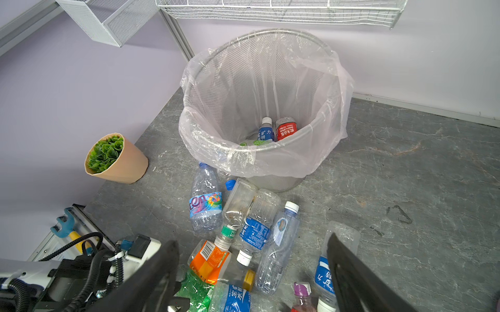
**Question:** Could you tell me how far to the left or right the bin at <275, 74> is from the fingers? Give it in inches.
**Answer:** Right by 2.3 inches

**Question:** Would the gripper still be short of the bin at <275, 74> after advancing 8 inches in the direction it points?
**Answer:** Yes

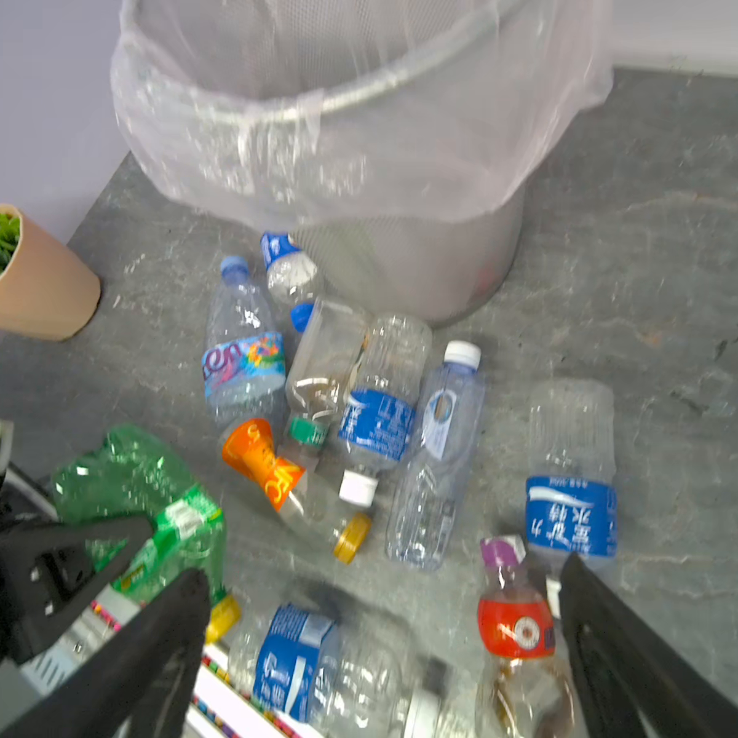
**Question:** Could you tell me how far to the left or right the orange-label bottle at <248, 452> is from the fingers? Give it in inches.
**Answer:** Left by 4.5 inches

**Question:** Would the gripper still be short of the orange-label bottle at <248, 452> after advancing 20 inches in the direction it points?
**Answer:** No

